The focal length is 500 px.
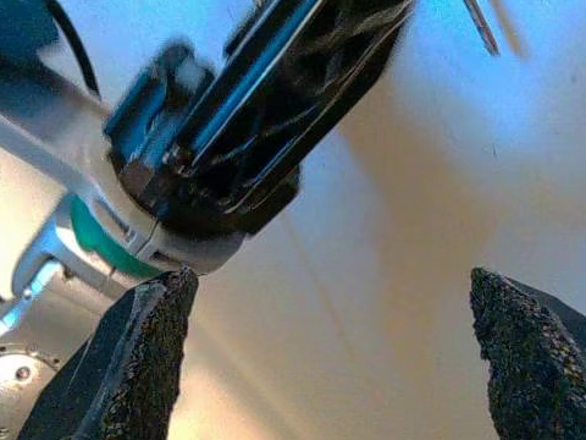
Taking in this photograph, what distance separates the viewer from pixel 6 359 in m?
0.176

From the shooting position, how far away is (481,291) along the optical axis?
4.25 inches

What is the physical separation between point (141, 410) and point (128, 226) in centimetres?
6.6

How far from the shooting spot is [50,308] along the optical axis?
0.539 feet

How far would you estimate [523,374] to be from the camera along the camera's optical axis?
0.279 feet

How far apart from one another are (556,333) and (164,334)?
0.067m

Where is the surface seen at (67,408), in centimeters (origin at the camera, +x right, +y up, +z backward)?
(-3.2, -2.7, -6.9)

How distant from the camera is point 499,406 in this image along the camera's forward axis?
96 millimetres

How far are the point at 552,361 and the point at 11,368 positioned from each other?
0.176 metres

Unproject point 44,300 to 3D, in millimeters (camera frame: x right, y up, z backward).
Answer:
(-83, -27, -163)

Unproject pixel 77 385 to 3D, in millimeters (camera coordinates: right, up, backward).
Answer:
(-32, -25, -73)

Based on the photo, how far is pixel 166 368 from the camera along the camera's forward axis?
0.296 feet

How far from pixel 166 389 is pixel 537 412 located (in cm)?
6.4

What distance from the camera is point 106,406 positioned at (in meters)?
0.068

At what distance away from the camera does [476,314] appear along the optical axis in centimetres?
11.1

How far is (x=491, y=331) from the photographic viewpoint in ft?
0.341
